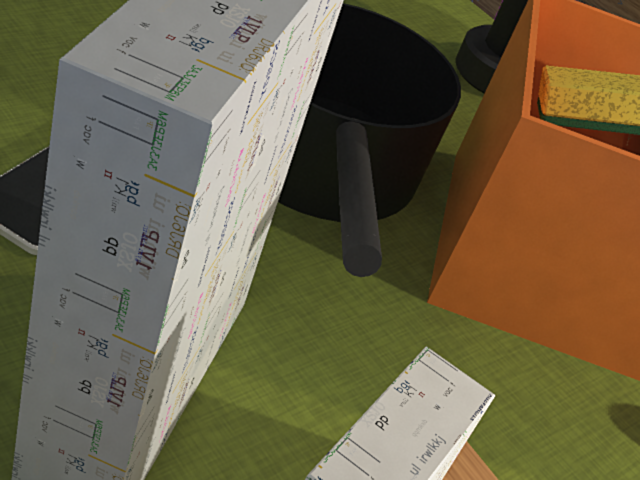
> what's the real distance the spot at (592, 201) to the pot @ (376, 90)
Around 27.5 cm
> Checking: how far is the spot at (553, 251) from my camera right now?
Around 64.7 cm
> Less than 45 cm from the camera: is that where the pot @ (376, 90) is? Yes or no?
No
> depth from camera for the spot at (94, 287)
Around 38.4 cm
